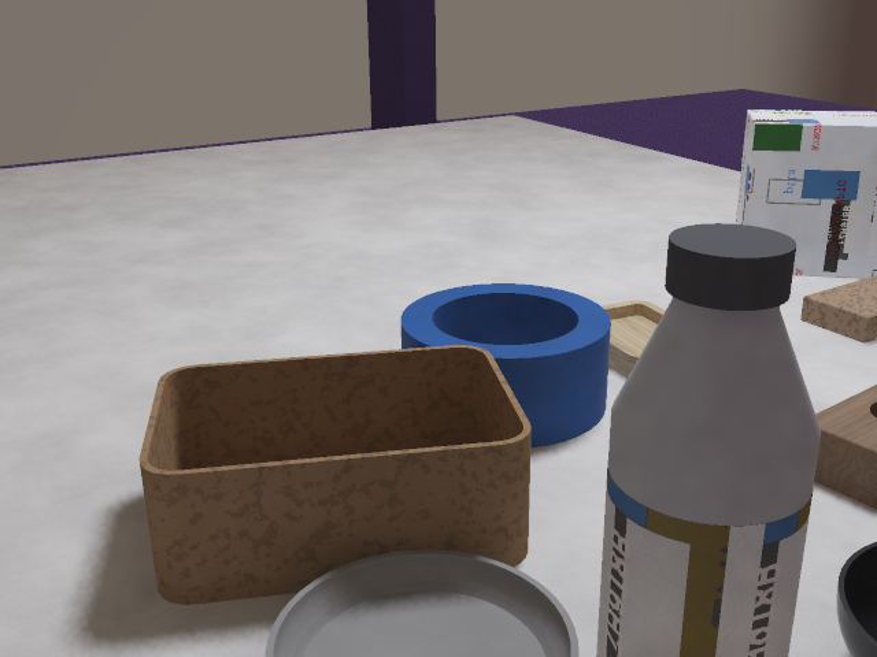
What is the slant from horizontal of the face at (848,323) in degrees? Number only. 90
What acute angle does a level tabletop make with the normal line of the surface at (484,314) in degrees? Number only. 0
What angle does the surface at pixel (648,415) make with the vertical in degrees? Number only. 23
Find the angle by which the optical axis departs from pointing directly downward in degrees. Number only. 68
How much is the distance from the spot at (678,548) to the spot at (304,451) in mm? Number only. 244
